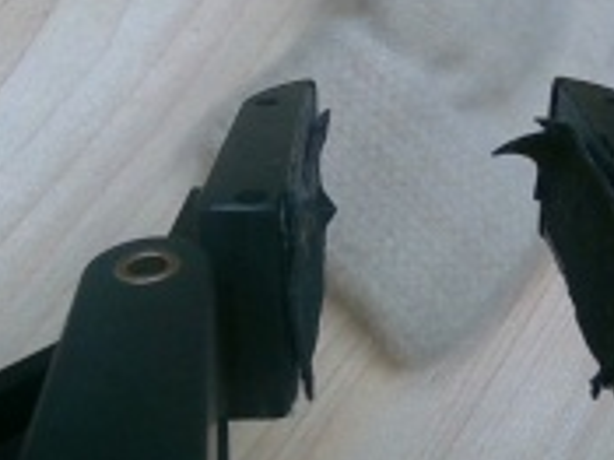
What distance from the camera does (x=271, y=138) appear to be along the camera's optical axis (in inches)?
3.69

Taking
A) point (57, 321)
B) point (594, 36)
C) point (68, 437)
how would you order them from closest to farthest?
point (68, 437) < point (57, 321) < point (594, 36)

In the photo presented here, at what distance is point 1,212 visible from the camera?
177 mm

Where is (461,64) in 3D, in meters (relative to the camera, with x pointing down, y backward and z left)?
(-0.040, -0.179, -0.037)

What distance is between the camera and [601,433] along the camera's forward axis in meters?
0.178

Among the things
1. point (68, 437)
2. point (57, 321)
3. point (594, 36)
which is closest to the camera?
point (68, 437)

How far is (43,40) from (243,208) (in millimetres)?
134

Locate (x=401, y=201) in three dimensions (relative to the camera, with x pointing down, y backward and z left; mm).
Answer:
(-7, -174, -22)

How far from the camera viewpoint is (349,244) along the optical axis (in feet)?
0.562

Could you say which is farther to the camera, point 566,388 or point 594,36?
point 594,36

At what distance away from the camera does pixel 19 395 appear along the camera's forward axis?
0.074 m

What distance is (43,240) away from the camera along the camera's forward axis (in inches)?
6.92

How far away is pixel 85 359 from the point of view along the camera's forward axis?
66mm

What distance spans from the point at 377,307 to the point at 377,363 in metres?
0.015

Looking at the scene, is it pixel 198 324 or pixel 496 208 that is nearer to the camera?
pixel 198 324

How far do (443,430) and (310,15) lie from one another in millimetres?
111

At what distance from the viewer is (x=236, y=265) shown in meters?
0.081

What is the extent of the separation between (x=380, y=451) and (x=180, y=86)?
0.325ft

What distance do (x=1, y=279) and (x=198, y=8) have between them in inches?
3.24

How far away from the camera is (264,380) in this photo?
3.35 inches

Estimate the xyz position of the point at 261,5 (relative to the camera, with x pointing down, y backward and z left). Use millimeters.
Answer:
(-61, -203, 12)

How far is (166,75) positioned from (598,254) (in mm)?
133

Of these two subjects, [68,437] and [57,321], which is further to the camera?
[57,321]
